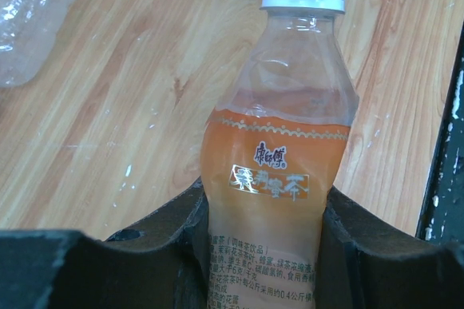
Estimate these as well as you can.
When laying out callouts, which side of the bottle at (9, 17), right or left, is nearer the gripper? Right
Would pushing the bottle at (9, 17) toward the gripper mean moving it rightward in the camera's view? Yes
